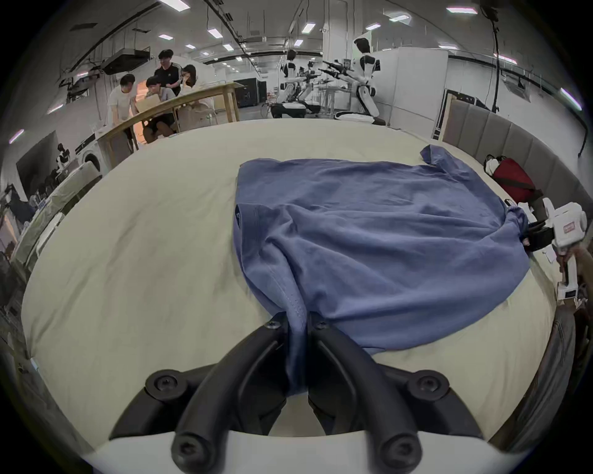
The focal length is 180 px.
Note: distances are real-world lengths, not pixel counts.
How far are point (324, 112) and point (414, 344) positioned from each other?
15.955 ft

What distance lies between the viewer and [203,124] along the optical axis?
1.765m

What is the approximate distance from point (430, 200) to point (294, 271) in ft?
0.799

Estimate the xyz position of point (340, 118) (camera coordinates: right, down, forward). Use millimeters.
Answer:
(596, -1636, 2003)

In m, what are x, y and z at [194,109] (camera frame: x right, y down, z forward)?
(-1.304, -1.640, 1.589)

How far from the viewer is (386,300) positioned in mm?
116

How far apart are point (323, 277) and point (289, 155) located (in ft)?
0.945

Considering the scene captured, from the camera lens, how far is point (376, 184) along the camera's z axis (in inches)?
9.81

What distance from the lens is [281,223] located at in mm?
165

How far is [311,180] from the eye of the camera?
0.805 feet

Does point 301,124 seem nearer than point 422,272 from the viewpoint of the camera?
No

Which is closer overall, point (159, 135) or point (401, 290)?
point (401, 290)

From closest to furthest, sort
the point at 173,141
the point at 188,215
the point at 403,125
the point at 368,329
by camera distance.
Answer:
1. the point at 368,329
2. the point at 188,215
3. the point at 173,141
4. the point at 403,125

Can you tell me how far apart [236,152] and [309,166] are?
19.7 cm

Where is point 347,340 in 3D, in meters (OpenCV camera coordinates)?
(0.024, 0.050, 0.073)

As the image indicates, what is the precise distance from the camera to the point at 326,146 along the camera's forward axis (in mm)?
389

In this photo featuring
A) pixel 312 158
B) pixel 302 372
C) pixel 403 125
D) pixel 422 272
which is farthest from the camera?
pixel 403 125

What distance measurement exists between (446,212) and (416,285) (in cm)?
15.2

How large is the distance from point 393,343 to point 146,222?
1.024 feet

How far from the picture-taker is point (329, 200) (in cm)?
20.8

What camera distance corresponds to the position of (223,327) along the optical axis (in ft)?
0.354

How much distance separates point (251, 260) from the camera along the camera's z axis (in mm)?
142

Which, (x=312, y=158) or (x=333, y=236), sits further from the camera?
(x=312, y=158)
